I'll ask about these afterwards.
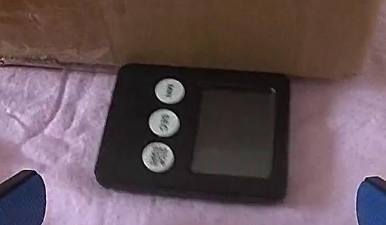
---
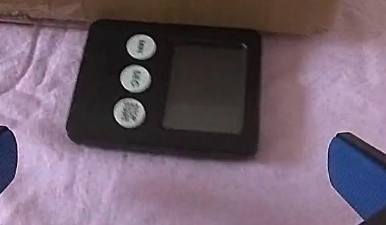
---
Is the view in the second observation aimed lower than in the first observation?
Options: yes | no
yes
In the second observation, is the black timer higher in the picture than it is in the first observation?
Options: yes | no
yes
